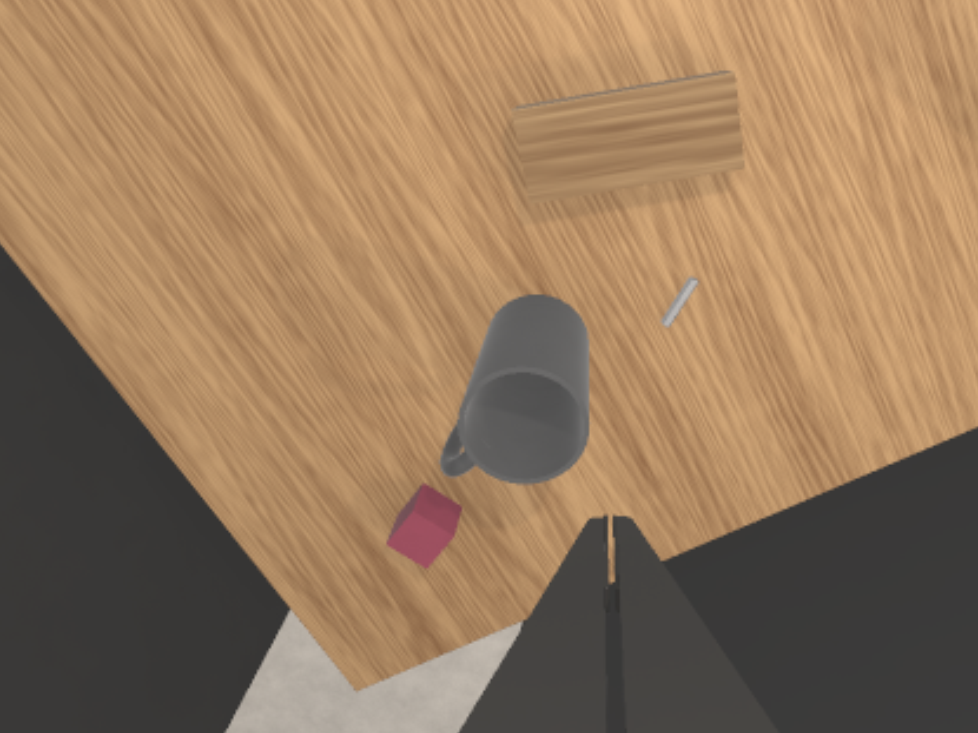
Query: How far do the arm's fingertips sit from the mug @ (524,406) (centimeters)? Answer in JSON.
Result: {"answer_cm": 31.3}
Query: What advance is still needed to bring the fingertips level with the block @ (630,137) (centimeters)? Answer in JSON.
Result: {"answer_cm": 28.1}
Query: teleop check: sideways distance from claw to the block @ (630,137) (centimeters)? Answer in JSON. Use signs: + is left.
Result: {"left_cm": -1.5}
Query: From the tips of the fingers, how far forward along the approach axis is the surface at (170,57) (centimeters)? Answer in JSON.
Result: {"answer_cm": 30.9}
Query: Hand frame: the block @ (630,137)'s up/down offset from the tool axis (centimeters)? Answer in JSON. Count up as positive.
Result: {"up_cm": 4.7}
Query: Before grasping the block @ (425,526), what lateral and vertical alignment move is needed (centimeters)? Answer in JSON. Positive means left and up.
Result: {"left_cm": 11.3, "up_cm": -19.8}
